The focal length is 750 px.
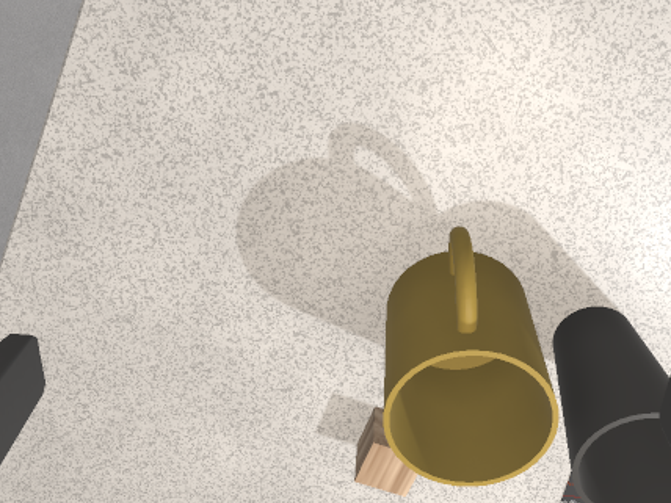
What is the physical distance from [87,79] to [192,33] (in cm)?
6.4

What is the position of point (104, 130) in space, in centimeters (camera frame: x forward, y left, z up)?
(41.3, 12.6, 6.6)

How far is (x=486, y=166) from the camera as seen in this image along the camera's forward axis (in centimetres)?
40.6

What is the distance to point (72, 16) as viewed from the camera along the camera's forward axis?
112.7cm

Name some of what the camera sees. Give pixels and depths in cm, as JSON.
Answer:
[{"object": "mug", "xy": [464, 395], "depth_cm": 44.1}, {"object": "block", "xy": [380, 459], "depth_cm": 46.3}, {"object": "cup", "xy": [610, 397], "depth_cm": 35.8}]

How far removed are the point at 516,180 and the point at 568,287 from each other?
3.00 inches

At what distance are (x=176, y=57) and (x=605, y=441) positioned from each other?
1.024 feet

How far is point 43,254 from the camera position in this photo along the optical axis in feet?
1.49

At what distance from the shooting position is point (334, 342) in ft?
1.53

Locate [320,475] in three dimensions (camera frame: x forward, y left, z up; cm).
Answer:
(51.9, 1.0, -15.6)

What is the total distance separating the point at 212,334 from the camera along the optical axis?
471 mm

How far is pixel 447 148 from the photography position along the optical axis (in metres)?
0.40

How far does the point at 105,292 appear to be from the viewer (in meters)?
0.46

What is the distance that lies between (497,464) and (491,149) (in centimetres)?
16.7

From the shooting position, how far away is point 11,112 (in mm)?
1205
